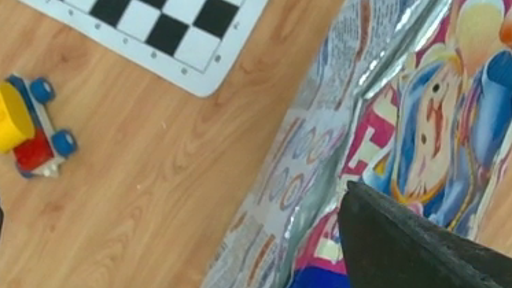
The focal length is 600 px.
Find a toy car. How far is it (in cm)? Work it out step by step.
Pixel: (15, 125)
Endpoints: (5, 81), (45, 175)
Apparent size = sqrt((45 - 5)^2 + (175 - 81)^2) = 102 px
True size: about 10.2 cm
Distance = focal length * true size / apparent size = 600 * 10.2 / 102 = 60.0 cm
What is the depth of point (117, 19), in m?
0.62
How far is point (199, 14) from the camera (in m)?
0.59
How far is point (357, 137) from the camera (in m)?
0.24
